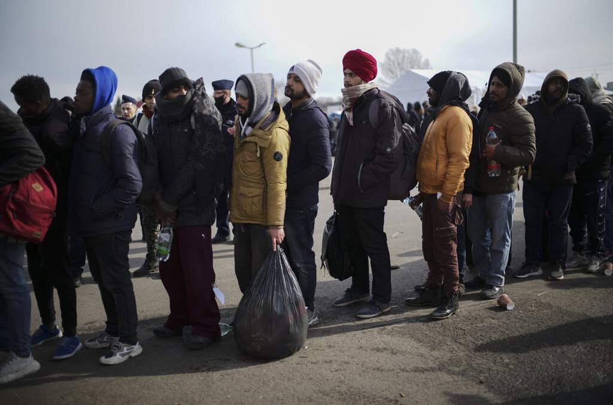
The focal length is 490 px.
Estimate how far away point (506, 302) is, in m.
4.324
